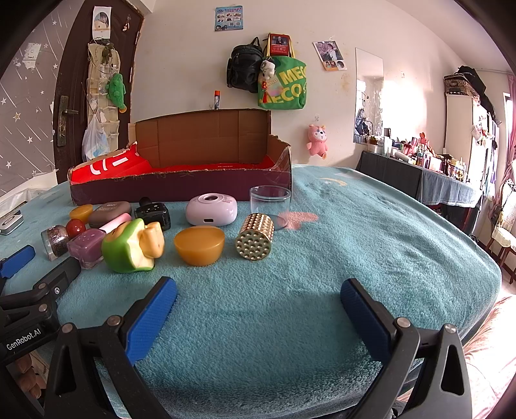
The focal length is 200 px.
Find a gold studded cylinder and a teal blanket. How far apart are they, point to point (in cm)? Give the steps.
Gold studded cylinder: at (253, 242), depth ~ 13.4 cm
Teal blanket: at (253, 339), depth ~ 8.2 cm
Offset in the image plane ~ 4.2 cm
Depth offset = 13.4 - 8.2 = 5.2 cm
Distance = sqrt(offset in the image plane**2 + depth offset**2) = sqrt(4.2**2 + 5.2**2) = 6.7 cm
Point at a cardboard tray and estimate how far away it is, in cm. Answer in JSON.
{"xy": [196, 141], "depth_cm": 44.0}
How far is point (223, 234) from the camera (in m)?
0.141
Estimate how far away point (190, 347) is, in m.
0.075
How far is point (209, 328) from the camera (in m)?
0.086
